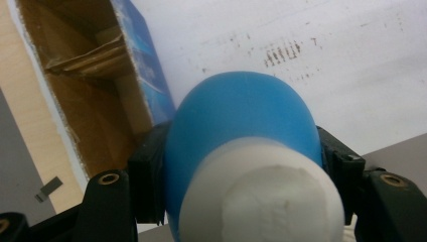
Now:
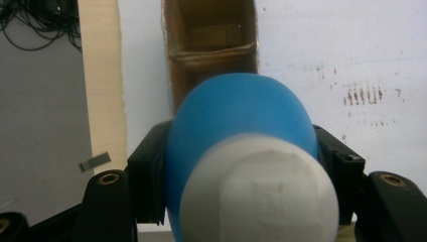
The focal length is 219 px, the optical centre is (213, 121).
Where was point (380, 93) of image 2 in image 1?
[297, 46]
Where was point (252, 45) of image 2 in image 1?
[120, 37]
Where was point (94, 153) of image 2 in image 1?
[44, 181]
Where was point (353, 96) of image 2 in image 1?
[273, 56]
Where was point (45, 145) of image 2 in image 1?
[27, 185]
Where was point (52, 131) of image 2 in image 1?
[29, 169]
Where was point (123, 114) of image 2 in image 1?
[60, 135]
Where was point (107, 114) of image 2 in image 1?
[44, 140]
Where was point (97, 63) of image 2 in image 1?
[17, 92]
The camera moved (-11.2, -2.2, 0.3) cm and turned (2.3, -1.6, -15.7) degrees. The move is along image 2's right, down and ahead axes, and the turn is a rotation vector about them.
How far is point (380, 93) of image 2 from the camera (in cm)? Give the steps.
Match in image 1: (297, 46)
Lens distortion: small
Without the rotation = (297, 46) rotated by (-2.3, 1.6, 15.7) degrees = (319, 81)
Parallax in x = 319 − 380 = -61 px
Pixels from centre = 319 − 213 = 106 px
Depth = (focal length × move right − pixels from centre × move ahead) / parallax = (219 × (-11.2) − 106 × 0.3) / (-61) = (-2452.8 − 31.8) / (-61) = -2484.6 / (-61) = 40.7 cm
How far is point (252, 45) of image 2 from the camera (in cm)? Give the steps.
Match in image 1: (120, 37)
Lens distortion: small
Without the rotation = (120, 37) rotated by (-2.3, 1.6, 15.7) degrees = (153, 27)
Parallax in x = 153 − 252 = -99 px
Pixels from centre = 153 − 213 = -60 px
Depth = (focal length × move right − pixels from centre × move ahead) / parallax = (219 × (-11.2) − (-60) × 0.3) / (-99) = (-2452.8 − (-18)) / (-99) = -2434.8 / (-99) = 24.6 cm
